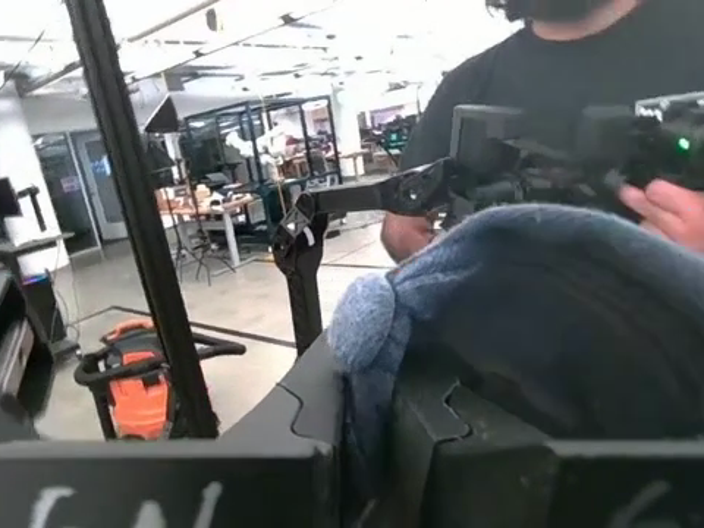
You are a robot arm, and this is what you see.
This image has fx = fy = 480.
Question: Could you estimate how far the hat @ (544, 316) is from the camera? Answer in a sentence.
Answer: Along the camera's viewing axis, the hat @ (544, 316) is 0.3 feet out.

Question: what is distance of the spot at pixel (380, 81) to the camera
Answer in a sentence.
Answer: Relative to the camera, the spot at pixel (380, 81) sits at a depth of 18.5 feet.

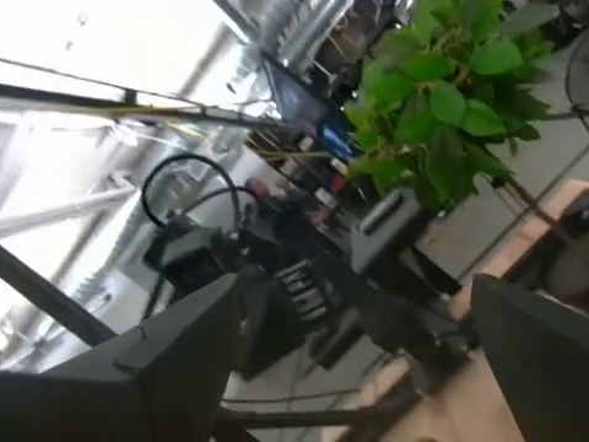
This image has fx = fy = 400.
Question: Could you estimate how far the plant @ (448, 104) is from the camera? Answer in a sentence.
Answer: Along the camera's viewing axis, the plant @ (448, 104) is 1.0 feet out.

Question: what is distance of the spot at pixel (410, 276) to the camera
Answer in a sentence.
Answer: Relative to the camera, the spot at pixel (410, 276) sits at a depth of 3.2 feet.

